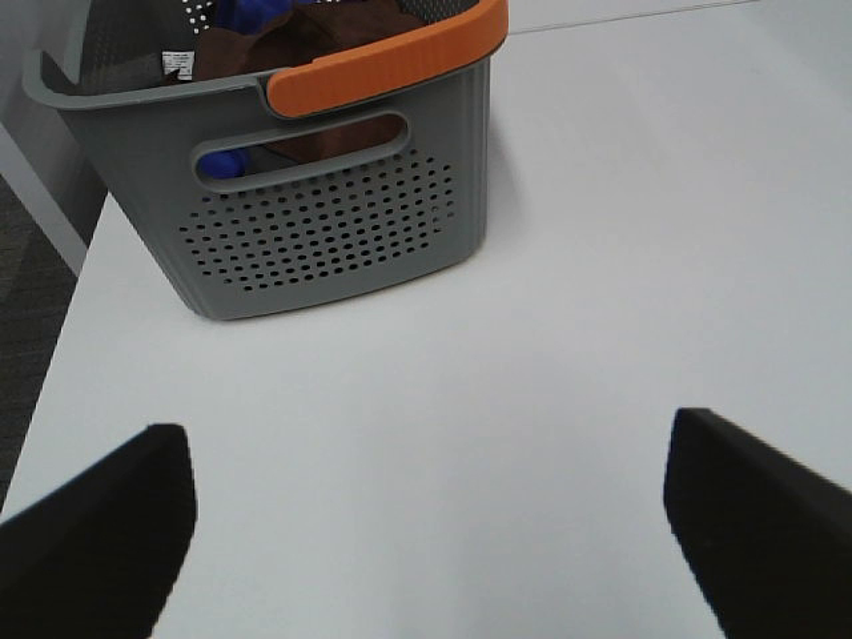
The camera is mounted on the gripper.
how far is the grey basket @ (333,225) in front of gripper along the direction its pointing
30.1 cm.

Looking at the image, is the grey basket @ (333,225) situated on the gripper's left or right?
Left.

